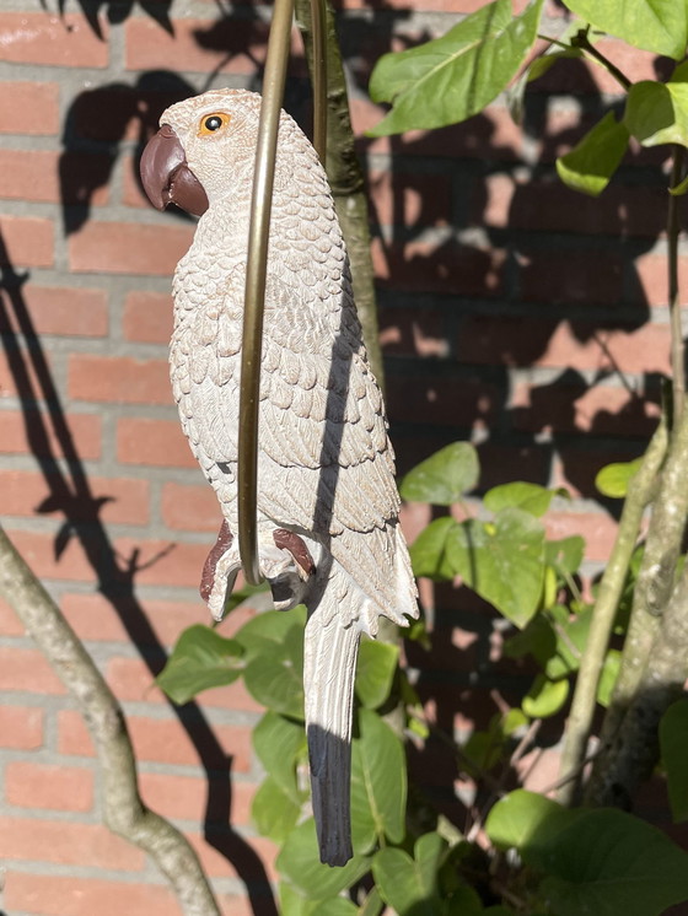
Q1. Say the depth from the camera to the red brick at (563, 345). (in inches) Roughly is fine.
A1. 52 inches

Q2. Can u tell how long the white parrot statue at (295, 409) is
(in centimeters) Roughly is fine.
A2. 43 centimeters

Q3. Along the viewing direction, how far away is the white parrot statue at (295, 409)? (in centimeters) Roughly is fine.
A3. 78 centimeters

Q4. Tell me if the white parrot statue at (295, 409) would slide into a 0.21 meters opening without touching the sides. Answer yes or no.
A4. Yes

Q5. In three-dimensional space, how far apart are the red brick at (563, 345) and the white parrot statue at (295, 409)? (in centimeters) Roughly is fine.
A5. 60 centimeters

